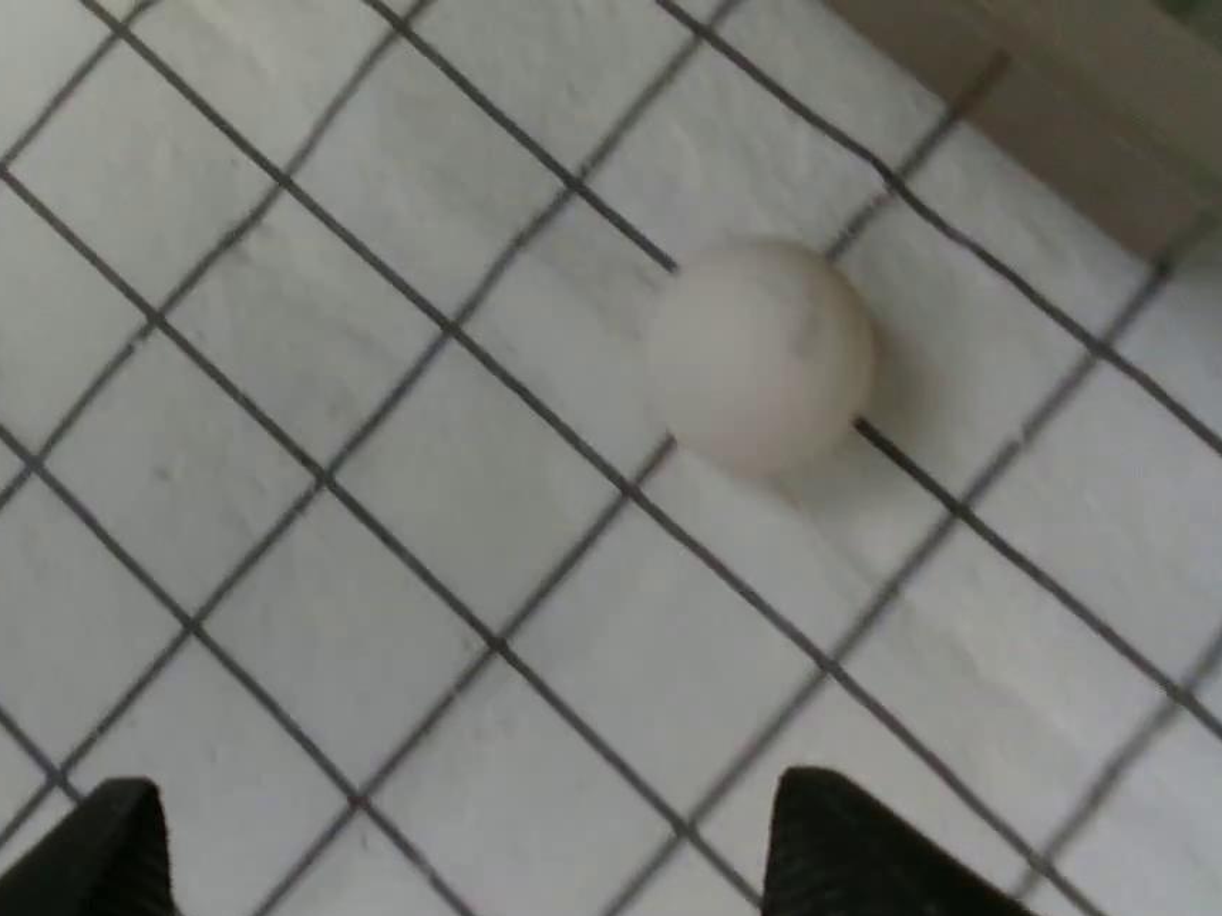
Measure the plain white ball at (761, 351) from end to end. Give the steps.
Physical size ~ 4.2 cm
Edges: (761, 239), (761, 474)
Apparent size = 474 - 239 = 235 px
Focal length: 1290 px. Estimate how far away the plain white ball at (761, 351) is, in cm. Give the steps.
Distance from the camera = focal length * physical size / apparent size = 1290 * 4.2 / 235 = 23.1 cm
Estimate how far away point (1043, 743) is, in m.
0.24
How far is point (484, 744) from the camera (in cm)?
25.0
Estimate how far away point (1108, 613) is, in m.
0.24
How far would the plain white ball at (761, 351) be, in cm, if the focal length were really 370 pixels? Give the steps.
Distance from the camera = focal length * physical size / apparent size = 370 * 4.2 / 235 = 6.6 cm
